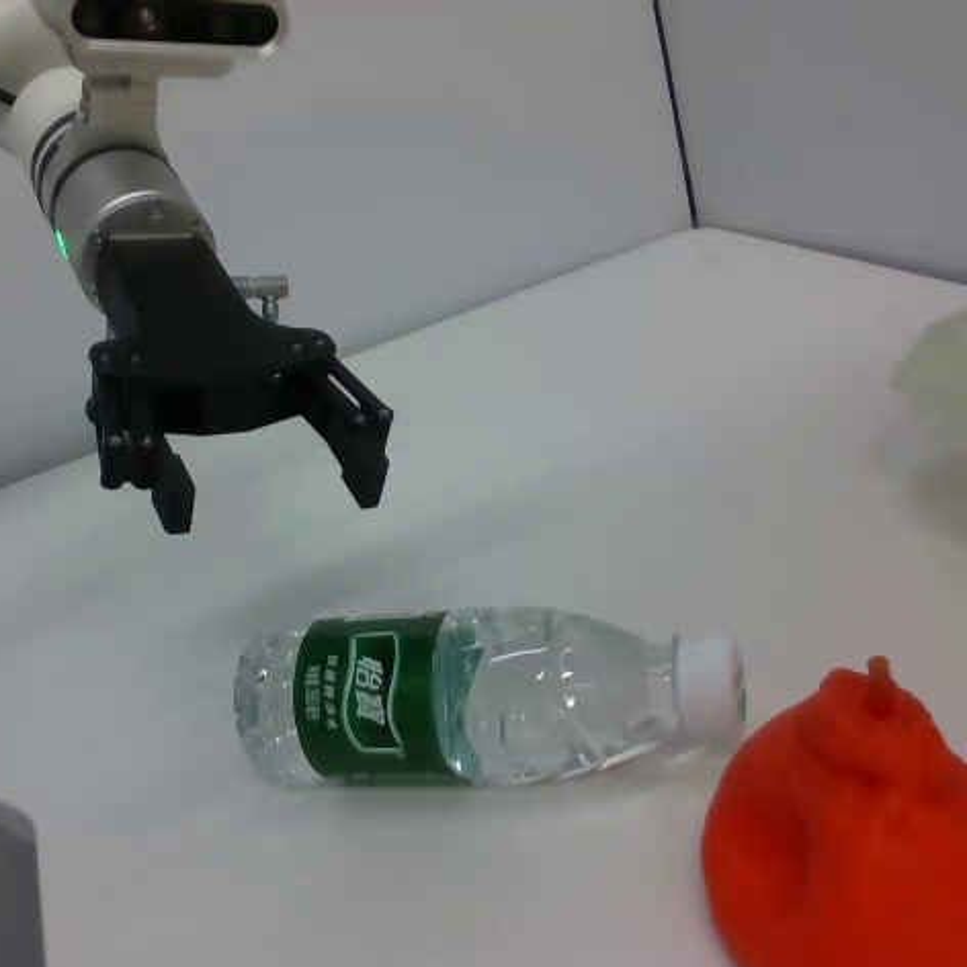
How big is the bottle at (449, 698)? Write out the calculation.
Physical size ≈ 18.0 cm
Opposite edges: (234, 706), (742, 688)
Size in the image = √((742 - 234)² + (706 - 688)²) = 508 px
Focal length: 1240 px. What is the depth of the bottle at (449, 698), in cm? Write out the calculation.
Depth = focal length · physical size / size in the image = 1240 · 18.0 / 508 = 43.9 cm
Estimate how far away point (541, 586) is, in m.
0.560
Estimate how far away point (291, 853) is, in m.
0.443
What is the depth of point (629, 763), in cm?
43.4
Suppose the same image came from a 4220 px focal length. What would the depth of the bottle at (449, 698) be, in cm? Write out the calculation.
Depth = focal length · physical size / size in the image = 4220 · 18.0 / 508 = 149.5 cm
